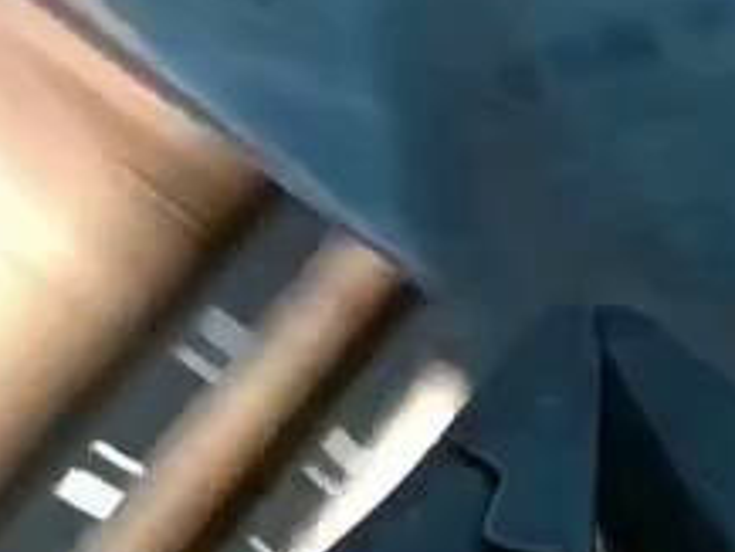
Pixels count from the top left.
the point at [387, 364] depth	29.7 centimetres
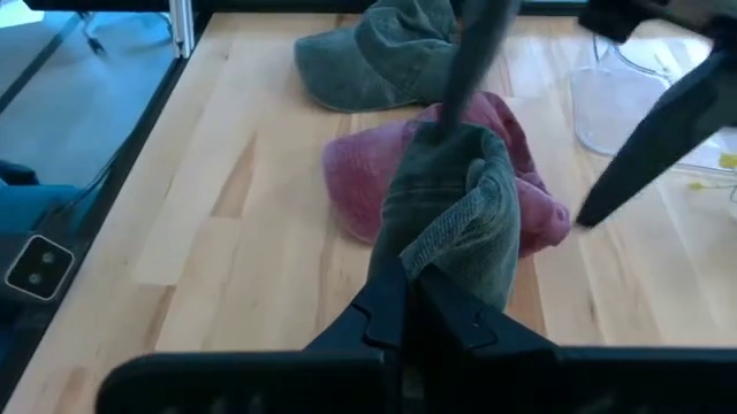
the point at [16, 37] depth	219.4 centimetres
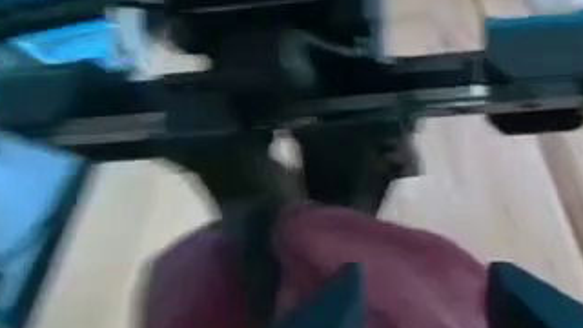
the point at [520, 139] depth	36.9 centimetres
